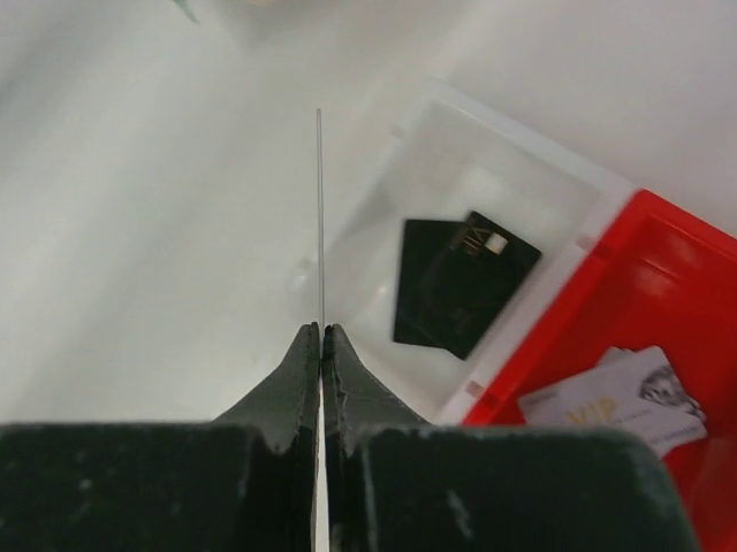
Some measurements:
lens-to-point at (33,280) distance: 42.5 centimetres.
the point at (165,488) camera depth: 3.1 centimetres.
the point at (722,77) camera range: 31.1 centimetres.
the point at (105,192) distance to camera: 41.5 centimetres.
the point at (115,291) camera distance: 40.2 centimetres.
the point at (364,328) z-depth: 34.5 centimetres.
